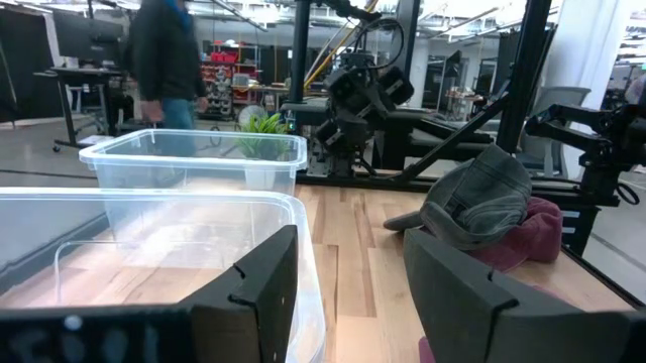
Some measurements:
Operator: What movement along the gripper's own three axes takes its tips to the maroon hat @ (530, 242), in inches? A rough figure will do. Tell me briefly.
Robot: 11 inches right, 7 inches down and 12 inches forward in the gripper frame.
